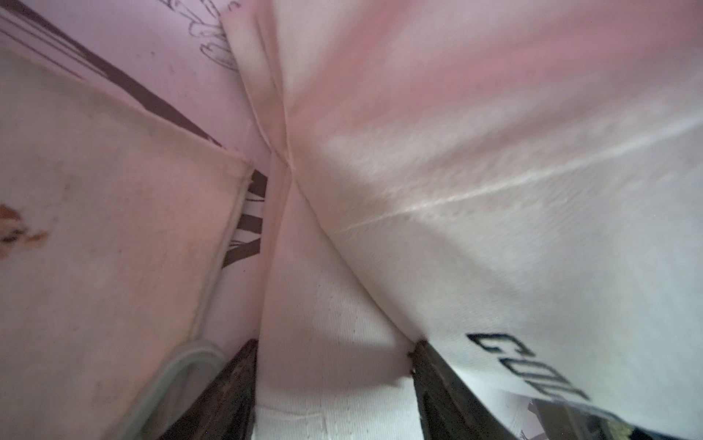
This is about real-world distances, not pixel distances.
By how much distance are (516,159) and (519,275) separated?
29mm

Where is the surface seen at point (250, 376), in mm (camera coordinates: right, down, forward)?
(-30, 50, 82)

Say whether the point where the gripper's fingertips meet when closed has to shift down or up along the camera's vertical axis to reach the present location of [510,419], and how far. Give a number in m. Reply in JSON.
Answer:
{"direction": "down", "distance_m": 0.050}

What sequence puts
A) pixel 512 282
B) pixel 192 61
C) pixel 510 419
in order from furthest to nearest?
pixel 510 419 → pixel 192 61 → pixel 512 282

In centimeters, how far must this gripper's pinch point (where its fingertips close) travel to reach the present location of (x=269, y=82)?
10.3

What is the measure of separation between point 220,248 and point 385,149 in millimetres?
64

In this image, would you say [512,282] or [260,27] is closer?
[512,282]

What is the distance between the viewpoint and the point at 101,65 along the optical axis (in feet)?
0.247

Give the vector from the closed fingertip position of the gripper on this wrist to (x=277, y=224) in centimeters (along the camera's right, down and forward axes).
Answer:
(-2.4, -4.7, 0.0)

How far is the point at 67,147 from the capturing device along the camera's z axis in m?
0.067

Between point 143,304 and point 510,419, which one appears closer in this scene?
point 143,304

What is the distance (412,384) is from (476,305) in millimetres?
42

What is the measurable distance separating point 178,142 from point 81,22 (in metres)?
0.041

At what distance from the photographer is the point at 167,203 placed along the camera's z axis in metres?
0.079

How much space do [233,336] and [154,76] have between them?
0.289 ft

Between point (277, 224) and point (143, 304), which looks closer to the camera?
point (143, 304)

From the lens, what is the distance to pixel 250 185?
0.095 m

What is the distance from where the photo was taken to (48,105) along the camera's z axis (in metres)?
0.066

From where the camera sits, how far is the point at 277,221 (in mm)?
96

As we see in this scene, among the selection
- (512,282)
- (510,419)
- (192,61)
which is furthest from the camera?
(510,419)

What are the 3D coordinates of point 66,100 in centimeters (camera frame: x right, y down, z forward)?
(-7.5, -3.0, 6.7)

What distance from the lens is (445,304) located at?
77 millimetres

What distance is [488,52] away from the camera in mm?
53

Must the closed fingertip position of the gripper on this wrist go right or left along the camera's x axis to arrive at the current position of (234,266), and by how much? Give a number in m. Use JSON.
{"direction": "left", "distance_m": 0.039}

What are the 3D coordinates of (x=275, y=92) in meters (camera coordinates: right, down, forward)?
(-0.025, -0.045, 0.096)

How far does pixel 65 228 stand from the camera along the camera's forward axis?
0.066 meters
